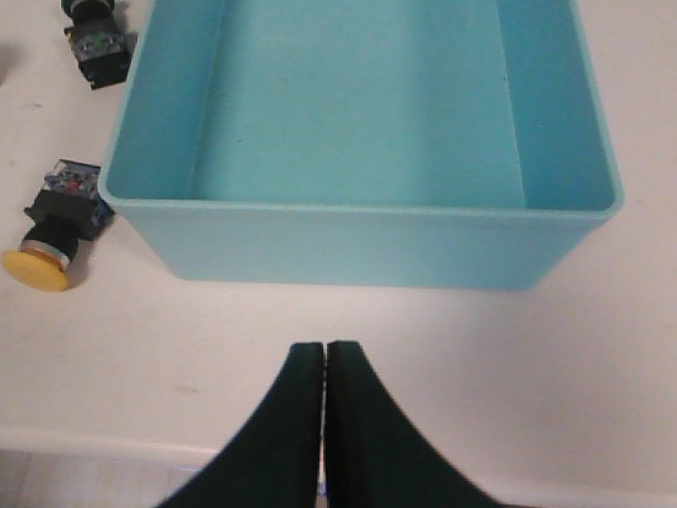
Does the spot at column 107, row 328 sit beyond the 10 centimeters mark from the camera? Yep
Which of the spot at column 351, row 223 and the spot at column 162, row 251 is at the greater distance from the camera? The spot at column 162, row 251
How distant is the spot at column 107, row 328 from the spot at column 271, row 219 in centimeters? 13.7 centimeters
